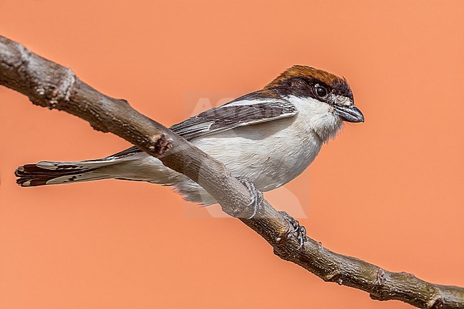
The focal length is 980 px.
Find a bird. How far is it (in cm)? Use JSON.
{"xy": [232, 139], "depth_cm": 47.2}
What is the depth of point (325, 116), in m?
0.495
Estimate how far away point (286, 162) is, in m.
0.478
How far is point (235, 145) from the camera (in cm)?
47.1
